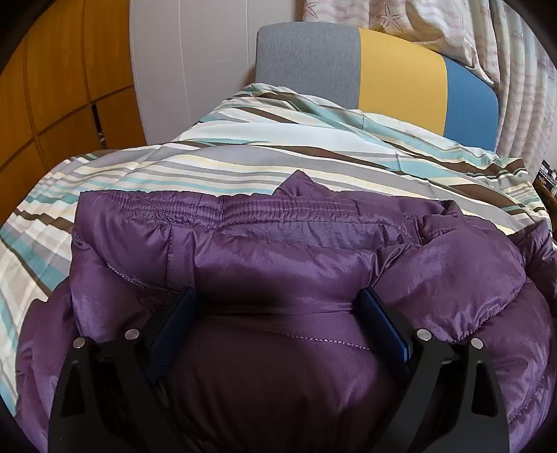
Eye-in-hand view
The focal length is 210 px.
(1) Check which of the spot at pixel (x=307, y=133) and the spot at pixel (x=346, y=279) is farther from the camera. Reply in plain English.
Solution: I think the spot at pixel (x=307, y=133).
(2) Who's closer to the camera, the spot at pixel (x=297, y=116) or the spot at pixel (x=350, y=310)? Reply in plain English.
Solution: The spot at pixel (x=350, y=310) is the nearer one.
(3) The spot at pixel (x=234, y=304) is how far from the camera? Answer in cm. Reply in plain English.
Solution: Close to 9.8 cm.
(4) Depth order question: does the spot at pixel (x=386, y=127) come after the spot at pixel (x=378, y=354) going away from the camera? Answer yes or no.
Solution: yes
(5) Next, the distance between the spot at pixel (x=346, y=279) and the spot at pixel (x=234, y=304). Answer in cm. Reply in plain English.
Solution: Looks like 5.6 cm.
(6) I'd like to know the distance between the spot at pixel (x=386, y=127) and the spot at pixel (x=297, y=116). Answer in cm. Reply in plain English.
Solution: They're about 33.4 cm apart.
